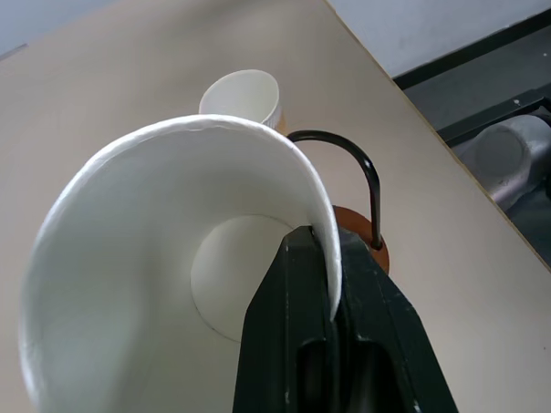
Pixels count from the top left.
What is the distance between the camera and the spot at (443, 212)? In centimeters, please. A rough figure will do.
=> ~30 cm
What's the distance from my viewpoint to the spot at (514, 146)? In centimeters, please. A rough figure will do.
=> ~41 cm
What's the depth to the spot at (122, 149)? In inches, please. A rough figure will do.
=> ~3 in
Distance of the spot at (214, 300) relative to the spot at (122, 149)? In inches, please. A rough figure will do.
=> ~3 in
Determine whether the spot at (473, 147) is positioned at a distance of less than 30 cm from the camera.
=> no
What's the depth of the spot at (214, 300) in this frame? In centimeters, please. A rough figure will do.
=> ~13 cm
